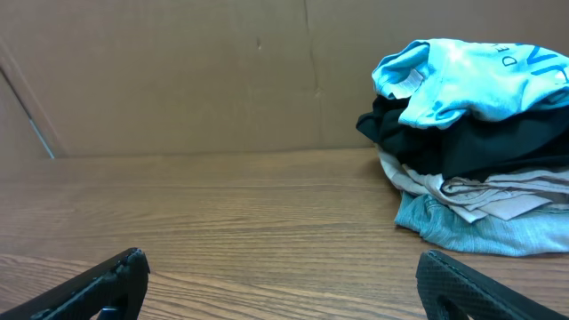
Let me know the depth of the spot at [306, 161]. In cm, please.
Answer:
about 60.4 cm
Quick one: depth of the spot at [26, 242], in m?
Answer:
about 0.491 m
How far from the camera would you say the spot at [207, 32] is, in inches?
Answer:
about 23.0 in
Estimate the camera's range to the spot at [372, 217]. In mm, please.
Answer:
about 404 mm
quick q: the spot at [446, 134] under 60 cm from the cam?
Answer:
yes
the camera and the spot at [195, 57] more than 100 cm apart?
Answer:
no
